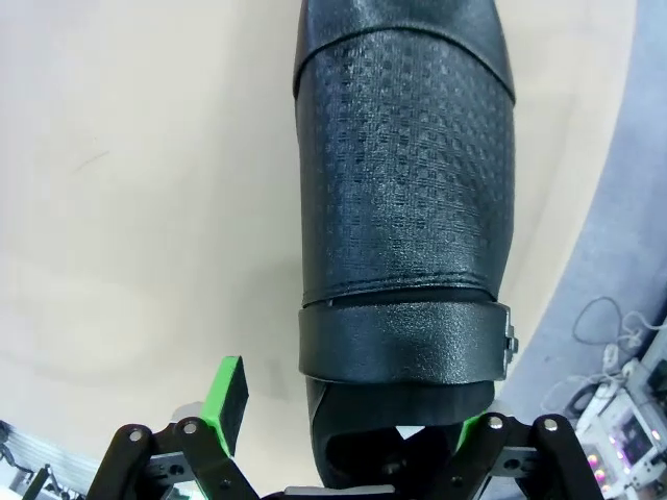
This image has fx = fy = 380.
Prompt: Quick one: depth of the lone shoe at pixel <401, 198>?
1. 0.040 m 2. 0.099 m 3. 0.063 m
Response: 2

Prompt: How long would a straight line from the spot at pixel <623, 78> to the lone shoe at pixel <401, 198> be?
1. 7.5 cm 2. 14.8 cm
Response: 2

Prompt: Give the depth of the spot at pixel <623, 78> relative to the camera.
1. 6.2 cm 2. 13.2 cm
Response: 2

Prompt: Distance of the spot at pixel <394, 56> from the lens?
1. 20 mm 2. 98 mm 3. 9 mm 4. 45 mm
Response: 2

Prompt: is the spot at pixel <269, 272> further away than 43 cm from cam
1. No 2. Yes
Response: 1

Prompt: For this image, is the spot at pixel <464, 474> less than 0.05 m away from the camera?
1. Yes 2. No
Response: 2

